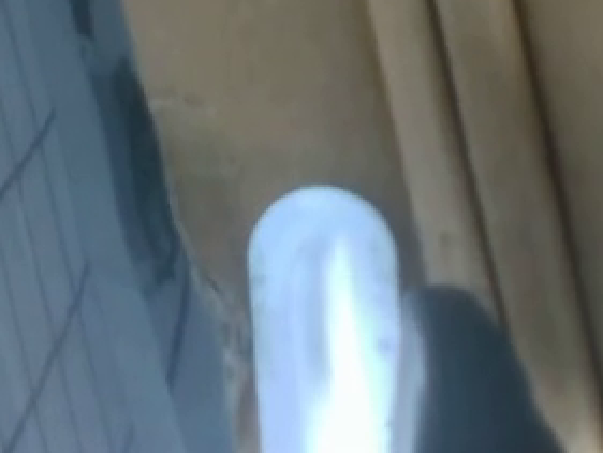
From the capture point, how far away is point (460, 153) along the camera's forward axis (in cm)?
13.6

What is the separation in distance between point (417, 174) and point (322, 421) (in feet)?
0.092

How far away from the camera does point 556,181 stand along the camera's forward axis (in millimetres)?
135

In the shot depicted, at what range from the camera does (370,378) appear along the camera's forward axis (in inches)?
5.56

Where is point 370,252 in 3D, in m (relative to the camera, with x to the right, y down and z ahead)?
(0.007, 0.003, 0.139)

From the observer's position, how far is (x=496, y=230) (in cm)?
13.6

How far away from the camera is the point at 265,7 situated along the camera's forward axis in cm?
13.7

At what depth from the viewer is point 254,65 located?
0.139 m

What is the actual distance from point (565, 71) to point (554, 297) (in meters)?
0.023

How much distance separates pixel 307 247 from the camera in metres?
0.138

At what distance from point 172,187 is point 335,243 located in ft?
0.068

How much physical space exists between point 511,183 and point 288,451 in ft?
0.124

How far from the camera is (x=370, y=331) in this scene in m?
0.140

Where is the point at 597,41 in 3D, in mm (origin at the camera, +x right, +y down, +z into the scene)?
(29, -18, 130)

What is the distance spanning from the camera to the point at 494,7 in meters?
0.130

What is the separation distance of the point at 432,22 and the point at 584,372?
0.128 ft

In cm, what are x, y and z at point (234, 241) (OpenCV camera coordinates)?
(-0.7, 0.2, 14.5)
